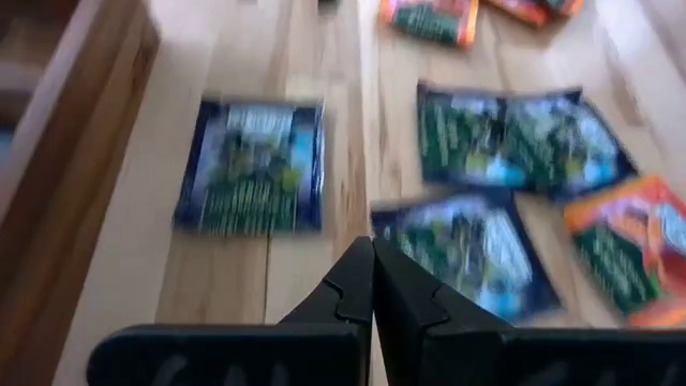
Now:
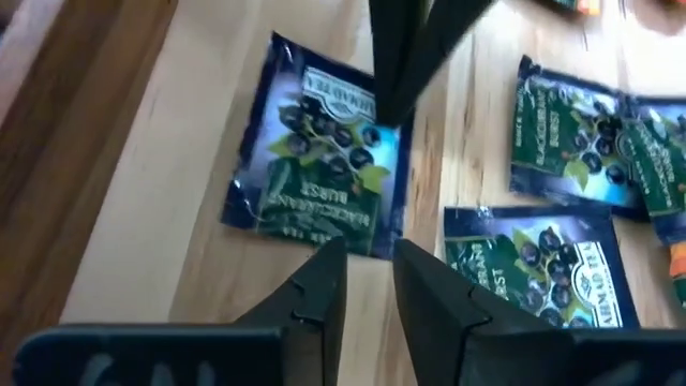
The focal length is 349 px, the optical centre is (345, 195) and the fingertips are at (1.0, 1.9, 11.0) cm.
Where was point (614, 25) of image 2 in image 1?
[492, 46]
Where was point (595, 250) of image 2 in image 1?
[501, 220]
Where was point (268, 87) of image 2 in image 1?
[203, 137]
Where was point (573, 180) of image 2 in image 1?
[475, 169]
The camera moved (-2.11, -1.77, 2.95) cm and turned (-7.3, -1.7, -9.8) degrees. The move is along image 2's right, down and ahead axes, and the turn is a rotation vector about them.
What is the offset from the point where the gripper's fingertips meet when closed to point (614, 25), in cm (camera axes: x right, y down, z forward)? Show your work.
Match in image 1: (492, 46)
Lens distortion: small
With the camera's turn undone = (492, 46) rotated by (7.3, 1.7, 9.8) degrees = (543, 19)
Disparity in x = 543 − 614 = -71 px
Pixels from centre = 543 − 345 = 198 px
Depth = (focal length × move right − pixels from centre × move ahead) ÷ disparity = (349 × (-2.11) − 198 × 2.95) ÷ (-71) = (-736.39 − 584.1) ÷ (-71) = -1320.49 ÷ (-71) = 18.6 cm
Right of the camera ≈ 14.6 cm
Down from the camera ≈ -9.2 cm
Offset = (right, down, depth) − fingertips = (14.6, -9.2, 18.6) − (1.0, 1.9, 11.0) = (13.6, -11.1, 7.6) cm
Between the fingers? no
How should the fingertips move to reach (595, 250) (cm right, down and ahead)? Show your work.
Match in image 1: (501, 220)
Lens distortion: small
With the camera's turn undone = (501, 220) rotated by (7.3, 1.7, 9.8) degrees = (510, 203)
Disparity in x = 510 − 595 = -85 px
Pixels from centre = 510 − 345 = 165 px
Depth = (focal length × move right − pixels from centre × move ahead) ÷ disparity = (349 × (-2.11) − 165 × 2.95) ÷ (-85) = (-736.39 − 486.75) ÷ (-85) = -1223.14 ÷ (-85) = 14.4 cm
Right of the camera ≈ 10.5 cm
Down from the camera ≈ 2.3 cm
Offset = (right, down, depth) − fingertips = (10.5, 2.3, 14.4) − (1.0, 1.9, 11.0) = (9.5, 0.4, 3.4) cm
Between the fingers? no
